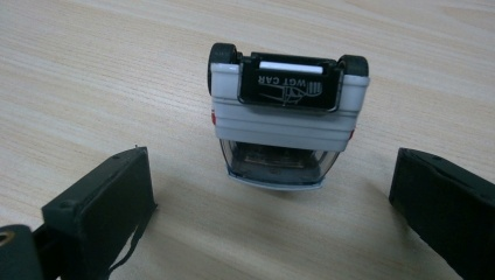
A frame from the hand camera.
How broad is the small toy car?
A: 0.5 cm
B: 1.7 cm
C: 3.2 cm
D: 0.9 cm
C
